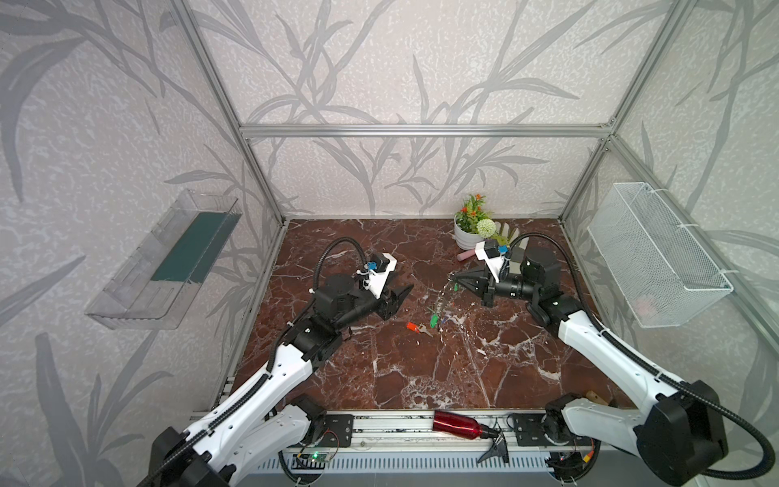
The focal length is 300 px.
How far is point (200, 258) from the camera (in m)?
0.641
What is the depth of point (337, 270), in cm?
108.0
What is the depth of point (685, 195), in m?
0.744
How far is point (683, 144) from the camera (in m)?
0.752
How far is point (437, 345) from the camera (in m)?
0.897
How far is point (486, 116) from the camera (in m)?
0.964
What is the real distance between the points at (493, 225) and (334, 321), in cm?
64.0
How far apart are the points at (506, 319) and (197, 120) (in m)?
1.066
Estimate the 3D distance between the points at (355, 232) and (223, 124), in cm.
55.5
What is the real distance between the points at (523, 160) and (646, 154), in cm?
35.6
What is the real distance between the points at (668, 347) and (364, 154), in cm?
106.6
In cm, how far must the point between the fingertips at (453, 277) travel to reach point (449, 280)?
1.5
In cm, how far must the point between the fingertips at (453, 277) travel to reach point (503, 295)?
12.2
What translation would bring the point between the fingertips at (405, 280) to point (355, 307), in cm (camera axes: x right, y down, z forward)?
-9.9, 4.1, -10.9
